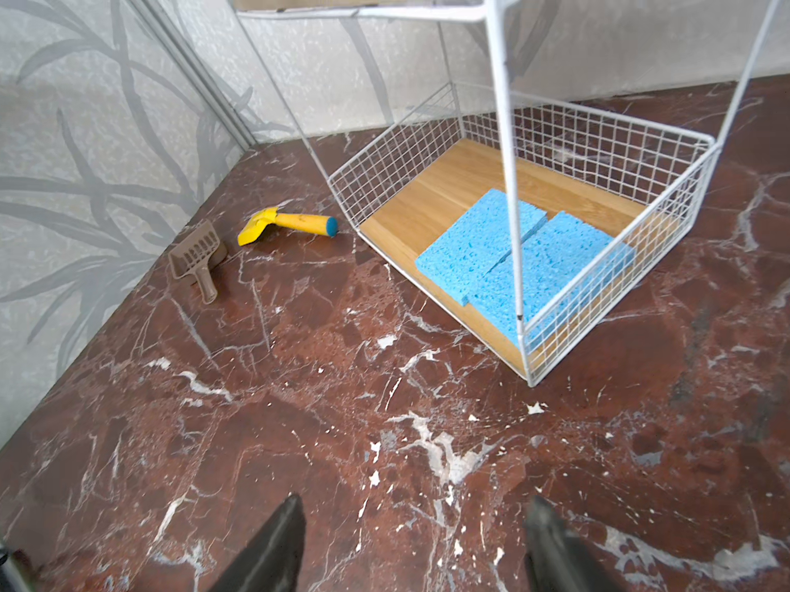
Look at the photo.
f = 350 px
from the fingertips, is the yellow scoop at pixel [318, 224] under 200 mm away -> no
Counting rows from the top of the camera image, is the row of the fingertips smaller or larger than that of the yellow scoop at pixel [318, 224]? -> larger
